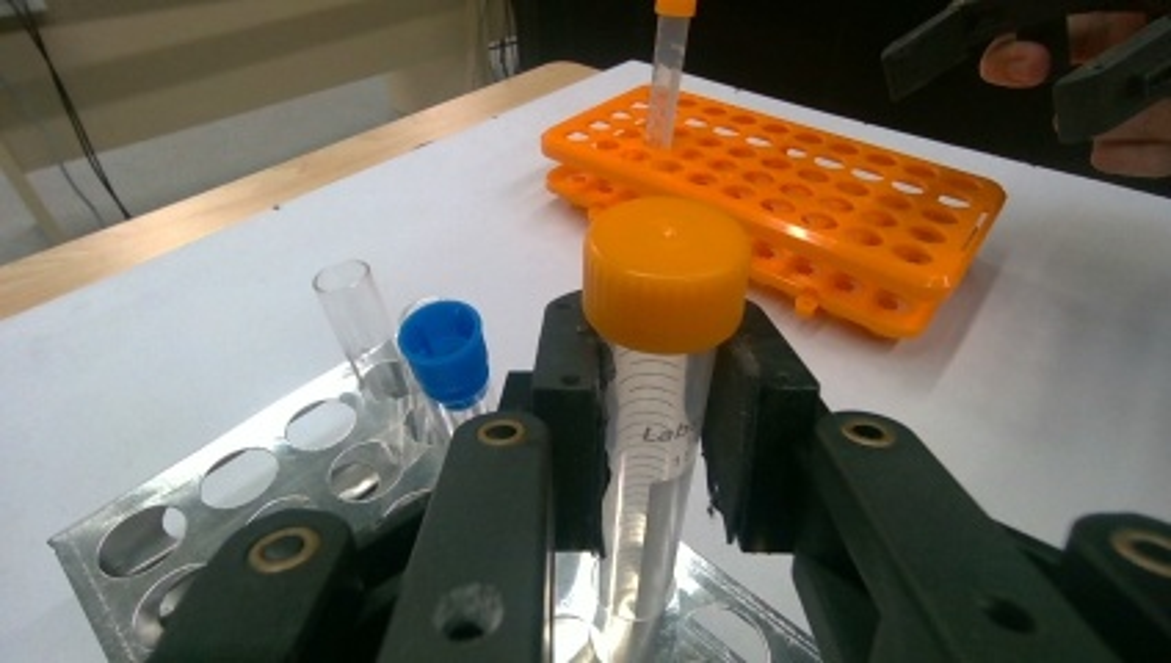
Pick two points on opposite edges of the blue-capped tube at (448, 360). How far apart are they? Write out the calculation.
Real size: about 1.5 cm
Endpoints: (418, 378), (485, 339)
Size in pixels = sqrt((485 - 418)^2 + (378 - 339)^2) = 78 px
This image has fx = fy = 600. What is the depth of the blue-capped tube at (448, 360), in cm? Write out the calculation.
Distance = focal length * real size / size in pixels = 600 * 1.5 / 78 = 11.5 cm
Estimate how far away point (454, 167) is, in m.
0.45
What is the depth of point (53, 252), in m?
0.40
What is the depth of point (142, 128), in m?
1.29
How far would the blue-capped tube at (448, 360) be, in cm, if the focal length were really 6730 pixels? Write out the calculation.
Distance = focal length * real size / size in pixels = 6730 * 1.5 / 78 = 129.4 cm
